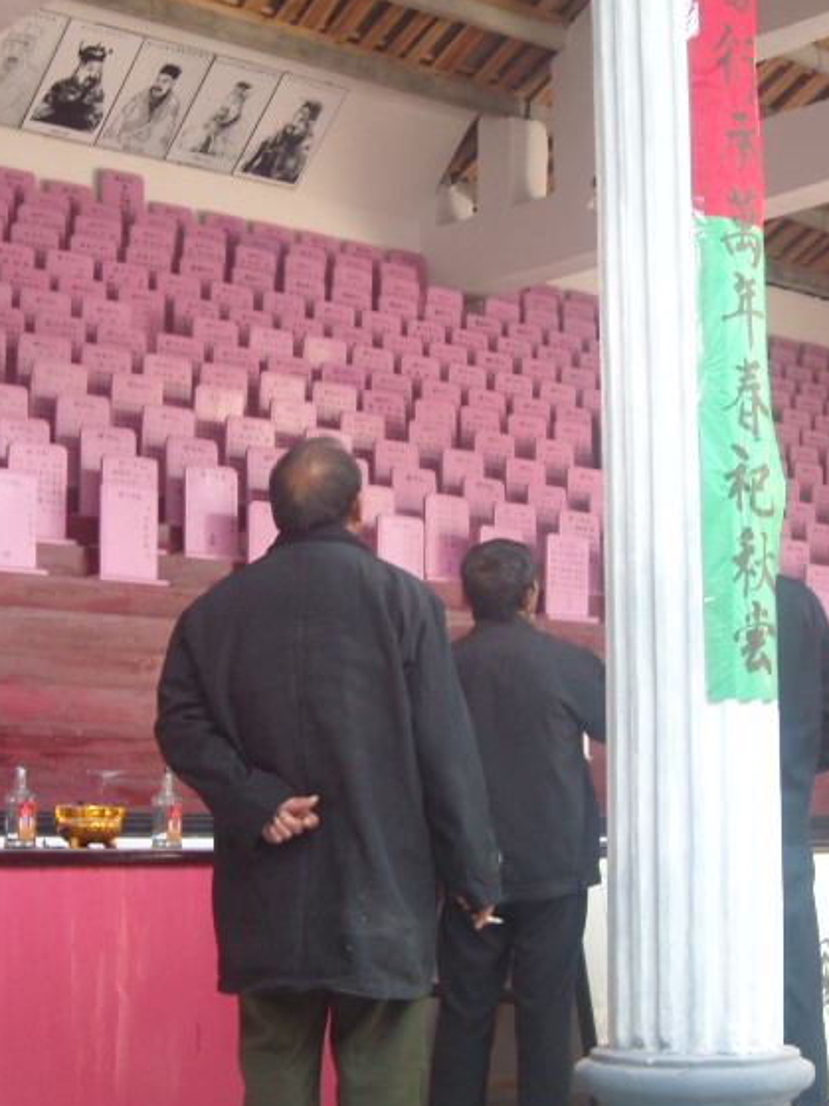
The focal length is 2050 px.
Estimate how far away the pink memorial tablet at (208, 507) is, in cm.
634.6
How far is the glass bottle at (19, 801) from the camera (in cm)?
481.7
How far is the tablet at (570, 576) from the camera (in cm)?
700.9
